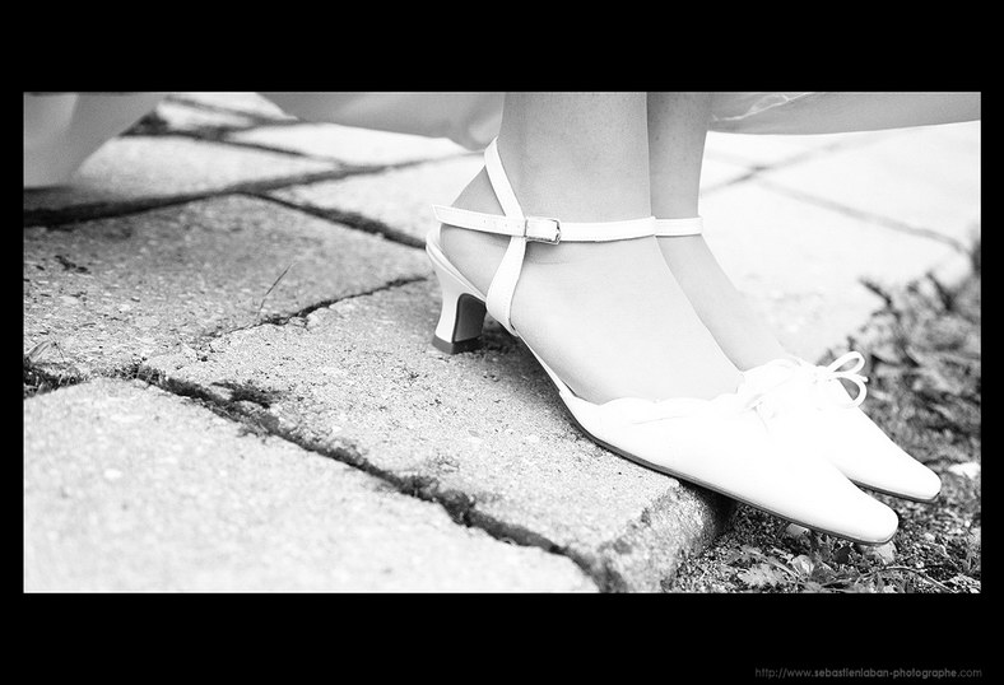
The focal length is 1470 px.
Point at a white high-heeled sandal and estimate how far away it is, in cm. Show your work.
Location: (655, 424)
Edge pixels: (437, 218), (881, 543)
Size in pixels = √((881 - 437)² + (543 - 218)²) = 550 px
True size ≈ 23.8 cm
Depth = focal length × true size / size in pixels = 1470 × 23.8 / 550 = 63.6 cm
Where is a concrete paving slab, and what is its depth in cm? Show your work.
Location: (452, 429)
Edge pixels: (157, 358), (707, 541)
Size in pixels = √((707 - 157)² + (541 - 358)²) = 580 px
True size ≈ 25.5 cm
Depth = focal length × true size / size in pixels = 1470 × 25.5 / 580 = 64.6 cm
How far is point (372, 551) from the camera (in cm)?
56.0
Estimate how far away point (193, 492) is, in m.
0.573
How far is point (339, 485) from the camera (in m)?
0.594
